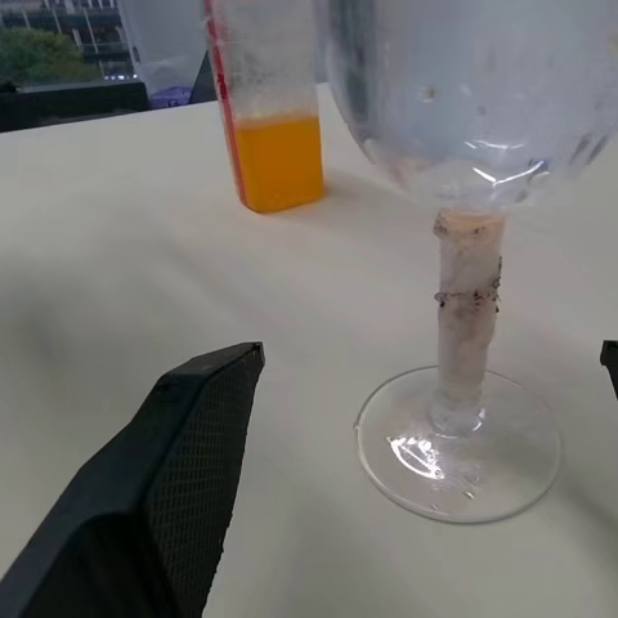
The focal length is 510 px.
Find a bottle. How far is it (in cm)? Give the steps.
Position in the image: (267, 103)
Edge pixels: (223, 107), (316, 101)
Span in pixels = √((316 − 223)² + (107 − 101)²) = 93 px
Actual span ≈ 6.2 cm
Distance from the camera = focal length × actual span ÷ span in pixels = 510 × 6.2 ÷ 93 = 34.0 cm
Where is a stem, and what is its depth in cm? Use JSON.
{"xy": [466, 335], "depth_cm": 14.9}
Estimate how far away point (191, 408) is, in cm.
6.8
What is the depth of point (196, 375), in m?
0.077
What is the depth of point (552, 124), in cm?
10.4
